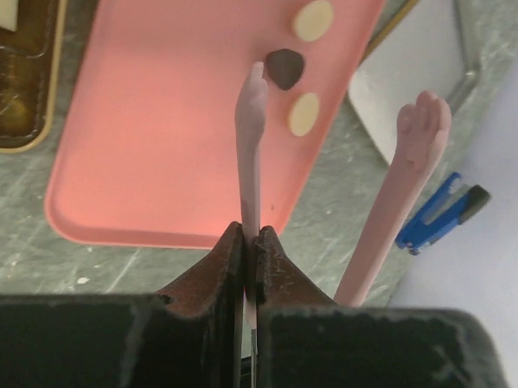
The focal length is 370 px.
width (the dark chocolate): 32 millimeters
